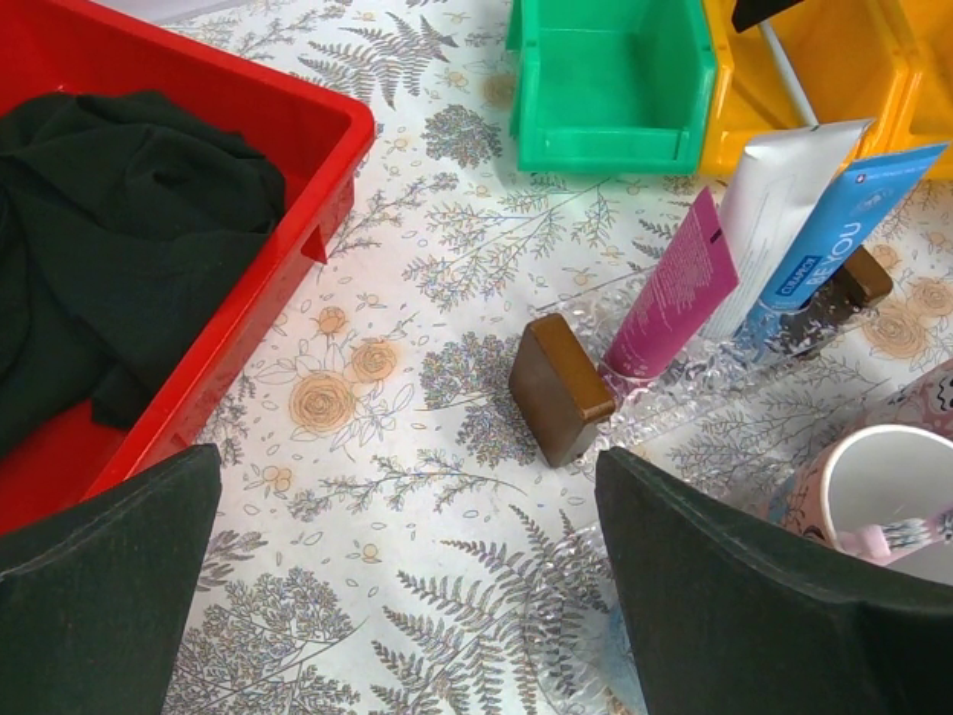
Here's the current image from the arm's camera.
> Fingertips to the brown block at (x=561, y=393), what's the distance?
I'd put it at 7.3 inches.
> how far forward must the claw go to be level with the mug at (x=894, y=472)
Around 2.8 inches forward.
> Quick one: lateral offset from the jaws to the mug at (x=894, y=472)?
My estimate is 8.5 inches right.
